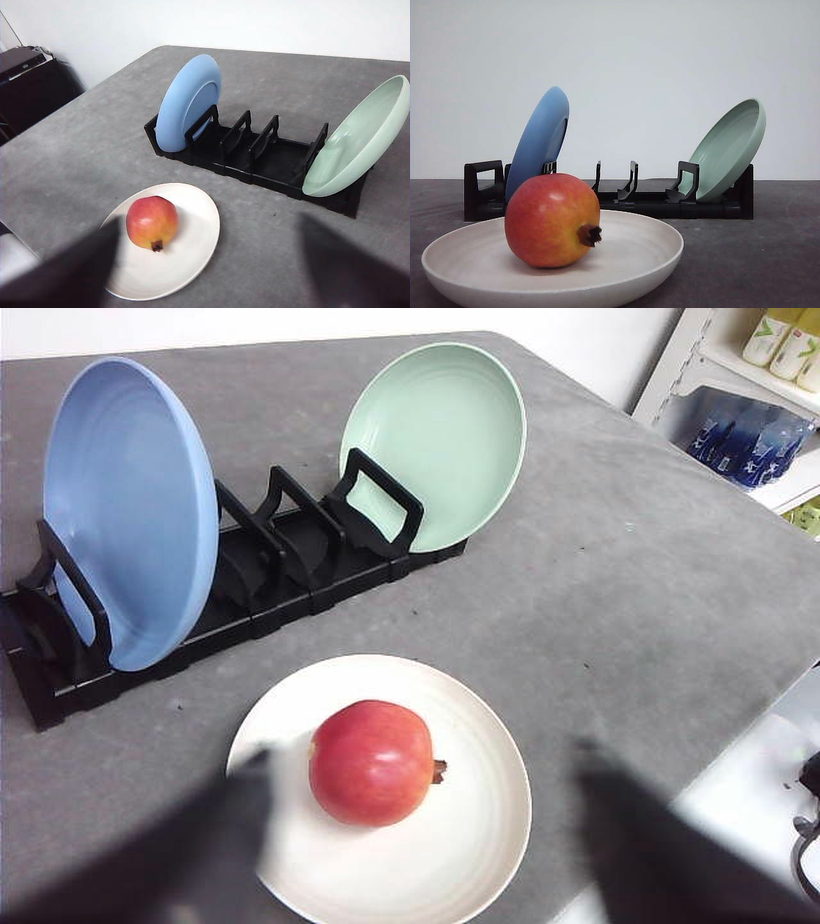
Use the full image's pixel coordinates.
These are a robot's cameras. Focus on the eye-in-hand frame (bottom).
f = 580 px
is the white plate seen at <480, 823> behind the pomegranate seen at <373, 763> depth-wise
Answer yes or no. yes
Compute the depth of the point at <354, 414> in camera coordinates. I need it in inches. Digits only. 23.8
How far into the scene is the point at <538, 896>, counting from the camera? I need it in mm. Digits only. 385
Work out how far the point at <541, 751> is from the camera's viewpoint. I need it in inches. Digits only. 18.3
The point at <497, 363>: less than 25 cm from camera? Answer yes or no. no
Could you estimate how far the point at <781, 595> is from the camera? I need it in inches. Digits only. 28.1
